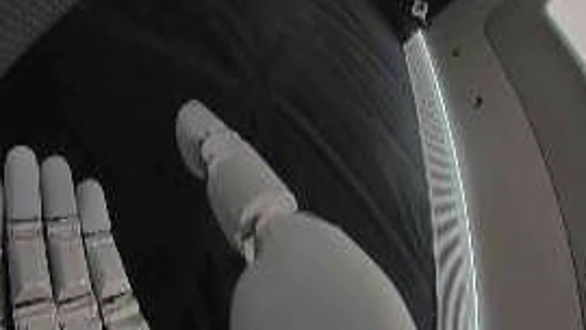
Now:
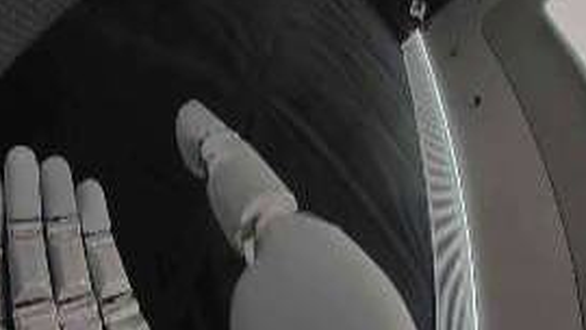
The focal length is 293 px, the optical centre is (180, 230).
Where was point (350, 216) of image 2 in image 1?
[351, 215]
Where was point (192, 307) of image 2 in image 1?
[193, 306]
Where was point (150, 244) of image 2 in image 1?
[152, 242]
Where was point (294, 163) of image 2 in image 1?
[295, 163]
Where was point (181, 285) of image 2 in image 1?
[183, 284]
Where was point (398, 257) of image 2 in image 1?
[399, 257]
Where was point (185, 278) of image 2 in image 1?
[187, 277]
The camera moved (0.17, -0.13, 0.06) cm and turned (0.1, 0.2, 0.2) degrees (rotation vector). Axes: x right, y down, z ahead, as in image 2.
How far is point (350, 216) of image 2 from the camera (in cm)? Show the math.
In image 1: (351, 215)
Lens distortion: too large to triangulate
Depth ≈ 96.9 cm
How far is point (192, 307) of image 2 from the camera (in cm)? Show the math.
In image 1: (193, 306)
Lens distortion: too large to triangulate
Depth ≈ 60.8 cm
